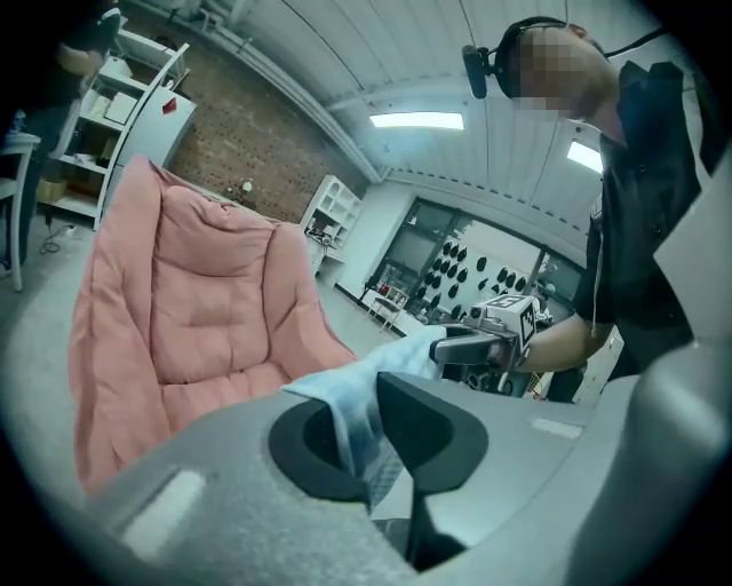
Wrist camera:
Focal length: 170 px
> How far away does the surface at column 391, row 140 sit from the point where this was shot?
2.440 m
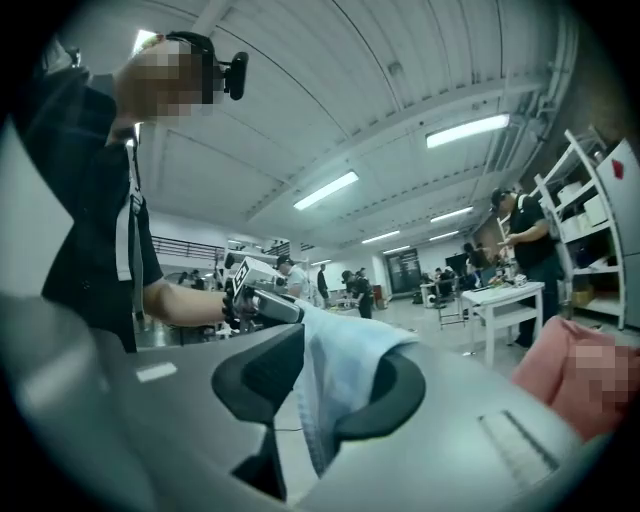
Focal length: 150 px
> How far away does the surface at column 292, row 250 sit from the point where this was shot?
4.367 m
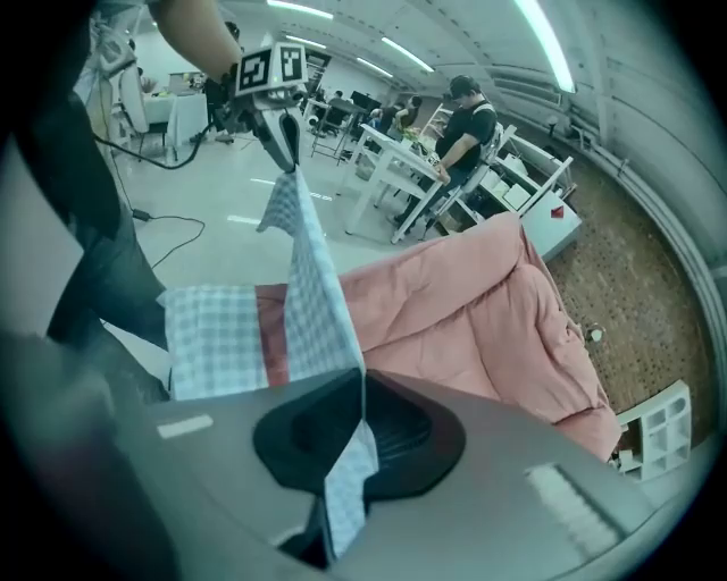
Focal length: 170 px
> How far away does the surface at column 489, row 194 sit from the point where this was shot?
2.070 m
